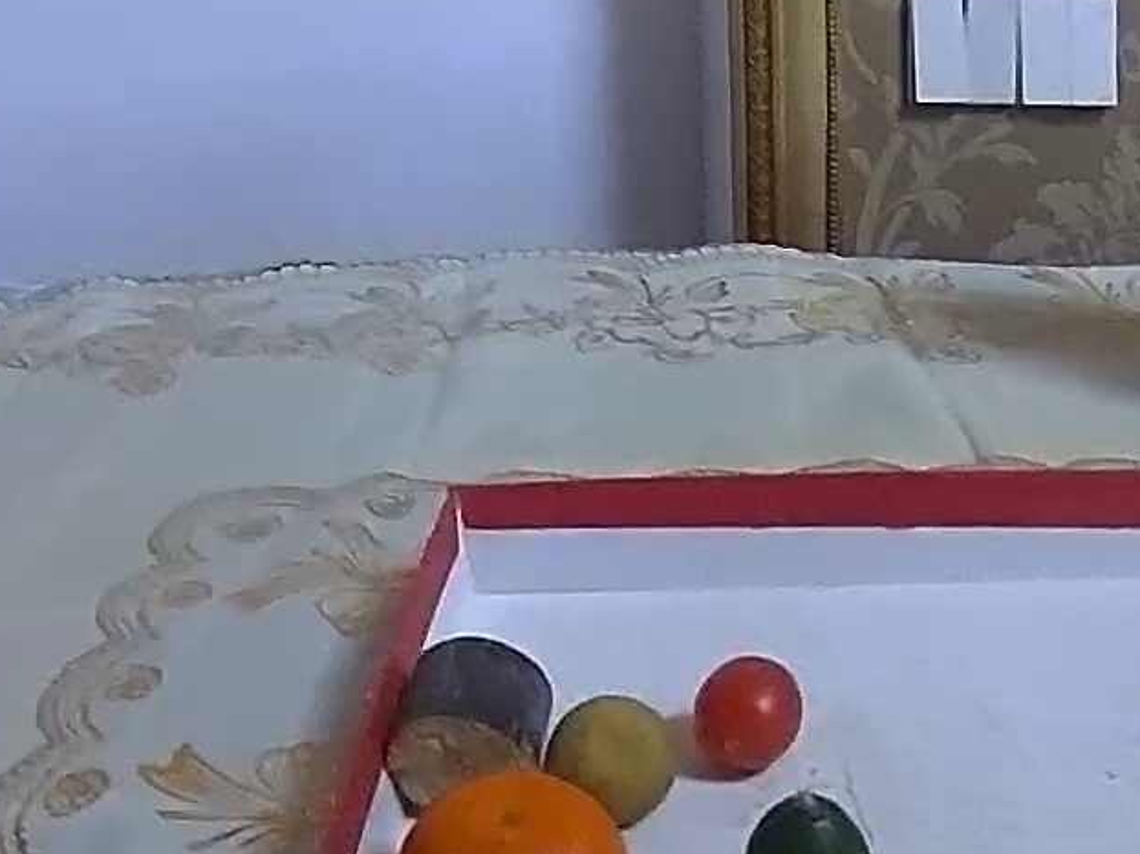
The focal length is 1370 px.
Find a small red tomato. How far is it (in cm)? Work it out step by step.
Position in the image: (749, 708)
Opposite edges: (738, 657), (755, 772)
Span in the image = sqrt((755 - 738)^2 + (772 - 657)^2) = 116 px
True span ≈ 2.7 cm
Distance from the camera = focal length * true span / span in the image = 1370 * 2.7 / 116 = 31.9 cm
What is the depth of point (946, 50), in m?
0.918
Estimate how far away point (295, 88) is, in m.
0.960
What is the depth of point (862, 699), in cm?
34.1
